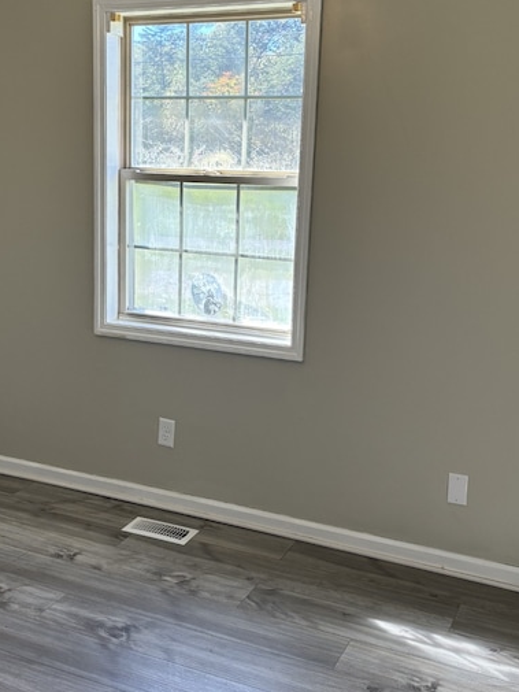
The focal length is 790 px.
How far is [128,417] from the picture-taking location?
11.7 ft

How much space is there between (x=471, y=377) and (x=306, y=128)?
3.68 ft

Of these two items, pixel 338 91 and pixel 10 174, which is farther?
pixel 10 174

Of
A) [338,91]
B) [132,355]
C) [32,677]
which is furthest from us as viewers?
[132,355]

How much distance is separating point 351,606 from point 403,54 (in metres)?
1.98

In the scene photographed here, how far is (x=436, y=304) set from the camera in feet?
9.80

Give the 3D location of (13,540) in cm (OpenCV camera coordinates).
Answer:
(-101, 79, 320)

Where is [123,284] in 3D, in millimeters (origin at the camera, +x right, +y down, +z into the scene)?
(-614, -280, 3544)

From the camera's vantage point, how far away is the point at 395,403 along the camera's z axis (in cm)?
312

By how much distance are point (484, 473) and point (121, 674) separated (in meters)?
1.49

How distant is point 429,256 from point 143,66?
1471 mm

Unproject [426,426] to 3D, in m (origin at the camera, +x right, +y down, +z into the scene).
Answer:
(0.63, 0.30, 3.09)

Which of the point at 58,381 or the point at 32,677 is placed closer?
the point at 32,677

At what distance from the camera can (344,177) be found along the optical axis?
9.94 feet

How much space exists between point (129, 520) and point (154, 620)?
2.54 feet

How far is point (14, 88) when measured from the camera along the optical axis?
3453 millimetres

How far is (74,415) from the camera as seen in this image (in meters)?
3.67

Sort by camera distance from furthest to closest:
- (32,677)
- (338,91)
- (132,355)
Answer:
(132,355) > (338,91) > (32,677)

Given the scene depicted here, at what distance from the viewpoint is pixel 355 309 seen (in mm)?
3108

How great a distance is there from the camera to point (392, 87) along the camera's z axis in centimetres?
291

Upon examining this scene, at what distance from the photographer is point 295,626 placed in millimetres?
2731

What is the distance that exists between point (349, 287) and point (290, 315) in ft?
0.98
